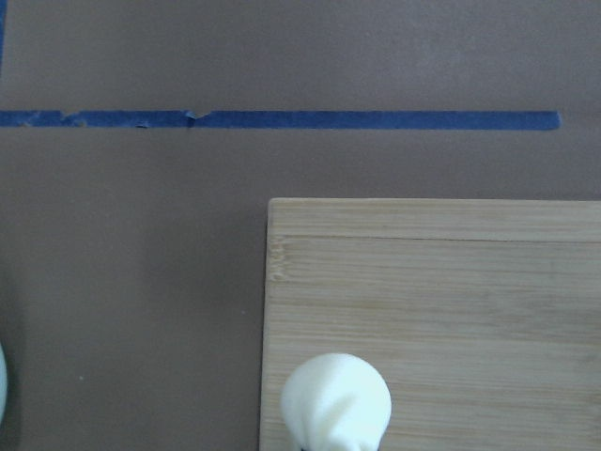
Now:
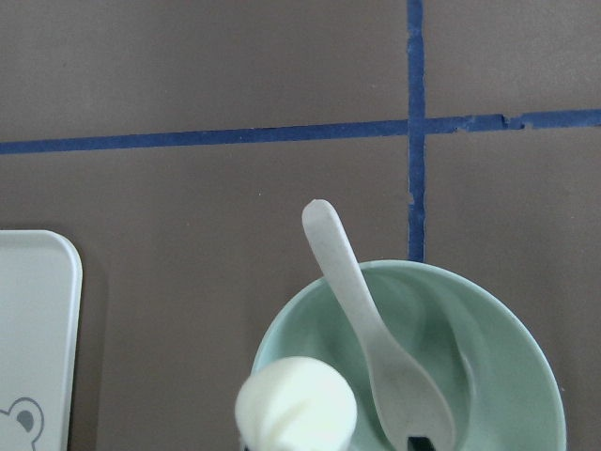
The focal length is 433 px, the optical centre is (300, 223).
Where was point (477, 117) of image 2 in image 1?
[41, 113]
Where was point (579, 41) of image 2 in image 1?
[135, 43]
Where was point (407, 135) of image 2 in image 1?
out of view
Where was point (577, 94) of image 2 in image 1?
[126, 95]
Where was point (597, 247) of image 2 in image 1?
[125, 243]
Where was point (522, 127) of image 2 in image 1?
[77, 124]
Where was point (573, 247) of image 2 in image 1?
[106, 243]
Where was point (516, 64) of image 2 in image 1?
[80, 61]
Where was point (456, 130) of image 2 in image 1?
[22, 124]
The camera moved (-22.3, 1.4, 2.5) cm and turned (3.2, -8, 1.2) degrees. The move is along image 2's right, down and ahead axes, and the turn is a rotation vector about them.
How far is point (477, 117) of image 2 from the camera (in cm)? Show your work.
Same point in image 1: (41, 113)
Lens distortion: small
With the camera's turn undone = (41, 113) rotated by (-3.2, 8, -1.2) degrees = (118, 149)
Disparity in x = 118 - 477 = -359 px
Pixels from centre = 118 - 300 = -182 px
Depth = (focal length · move right - pixels from centre · move ahead) / disparity = (433 · (-22.3) - (-182) · 2.5) / (-359) = (-9655.9 - (-455)) / (-359) = -9200.9 / (-359) = 25.6 cm
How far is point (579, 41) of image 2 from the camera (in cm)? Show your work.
Same point in image 1: (135, 43)
Lens distortion: small
With the camera's turn undone = (135, 43) rotated by (-3.2, 8, -1.2) degrees = (201, 80)
Disparity in x = 201 - 579 = -378 px
Pixels from centre = 201 - 300 = -99 px
Depth = (focal length · move right - pixels from centre · move ahead) / disparity = (433 · (-22.3) - (-99) · 2.5) / (-378) = (-9655.9 - (-247.5)) / (-378) = -9408.4 / (-378) = 24.9 cm
